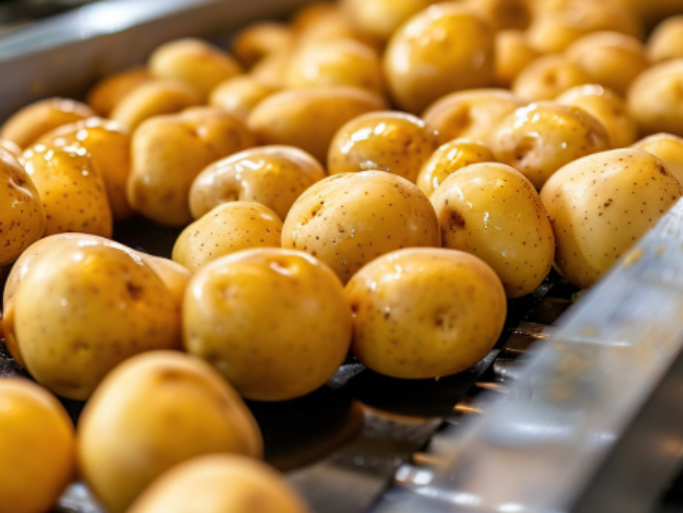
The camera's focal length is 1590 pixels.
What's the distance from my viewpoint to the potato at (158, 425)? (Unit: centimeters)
53.7
